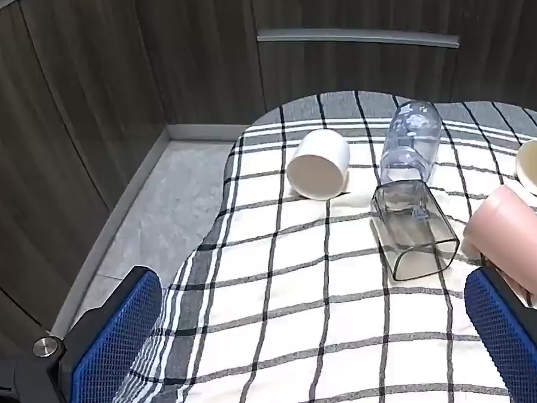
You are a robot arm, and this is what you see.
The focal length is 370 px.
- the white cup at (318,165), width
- 64 mm
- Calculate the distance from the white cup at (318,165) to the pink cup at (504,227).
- The distance is about 212 mm.
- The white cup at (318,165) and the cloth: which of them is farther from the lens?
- The white cup lies farther out.
